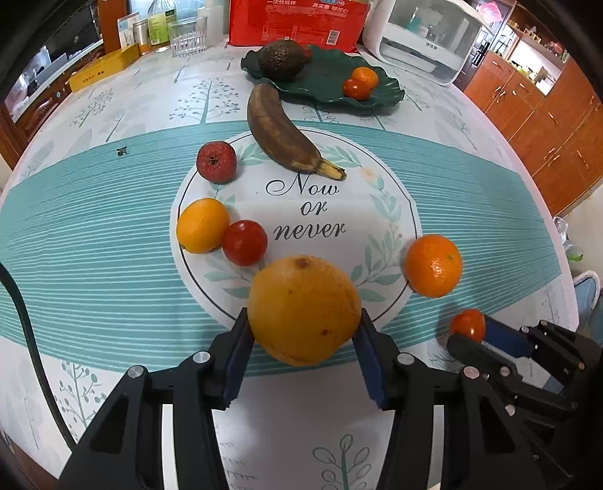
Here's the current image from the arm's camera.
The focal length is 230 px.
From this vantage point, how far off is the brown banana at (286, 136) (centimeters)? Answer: It's 16.1 cm away.
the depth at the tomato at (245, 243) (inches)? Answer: 5.2 in from the camera.
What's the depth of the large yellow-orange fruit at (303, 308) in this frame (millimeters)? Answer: Somewhere near 89 mm.
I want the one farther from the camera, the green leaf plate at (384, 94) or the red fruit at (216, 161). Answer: The more distant is the green leaf plate.
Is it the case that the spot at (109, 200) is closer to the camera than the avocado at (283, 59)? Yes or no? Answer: yes
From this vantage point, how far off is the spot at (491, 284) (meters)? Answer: Depth: 0.174 m.
